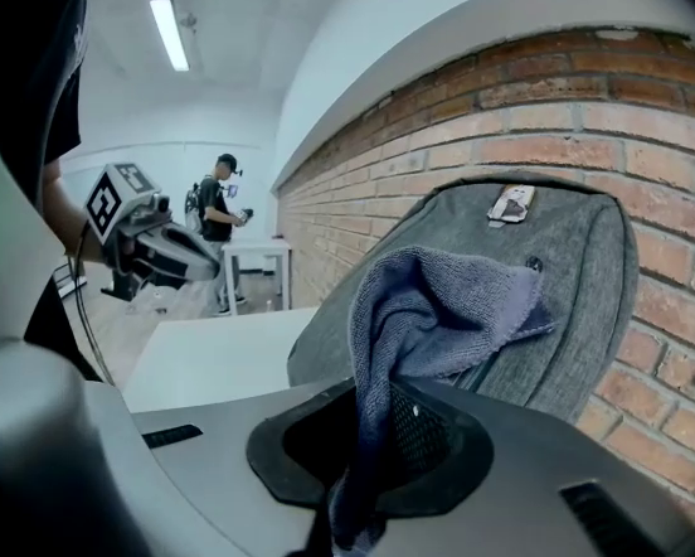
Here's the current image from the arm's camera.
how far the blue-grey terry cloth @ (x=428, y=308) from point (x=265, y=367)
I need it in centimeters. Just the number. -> 34.0
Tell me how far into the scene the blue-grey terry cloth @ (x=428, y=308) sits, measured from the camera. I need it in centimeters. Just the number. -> 10.4
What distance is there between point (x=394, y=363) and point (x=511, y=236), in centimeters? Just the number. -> 15.6
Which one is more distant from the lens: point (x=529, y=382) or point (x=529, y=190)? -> point (x=529, y=190)
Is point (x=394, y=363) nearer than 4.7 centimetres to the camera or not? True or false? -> false
